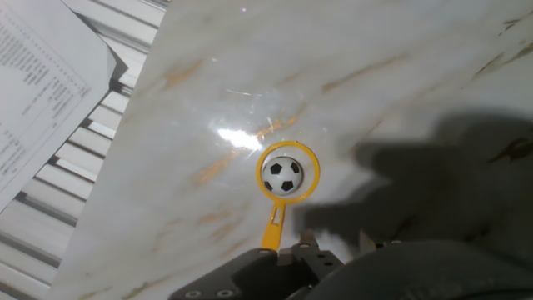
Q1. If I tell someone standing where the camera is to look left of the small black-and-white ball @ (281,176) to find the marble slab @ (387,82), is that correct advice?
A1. No.

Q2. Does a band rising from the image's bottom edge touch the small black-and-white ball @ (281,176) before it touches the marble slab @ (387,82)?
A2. Yes.

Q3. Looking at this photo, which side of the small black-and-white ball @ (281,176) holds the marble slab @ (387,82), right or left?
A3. Right.

